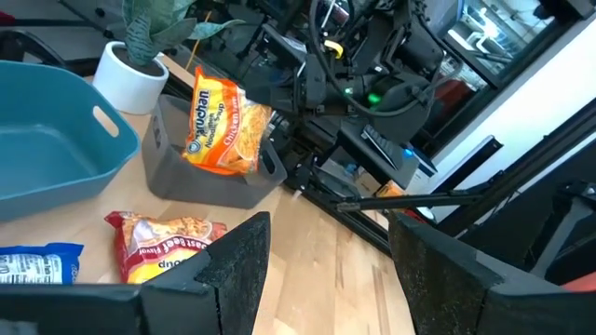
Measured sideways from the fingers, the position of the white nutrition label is 21.9 cm left.
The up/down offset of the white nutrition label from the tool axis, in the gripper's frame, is 9.2 cm down.
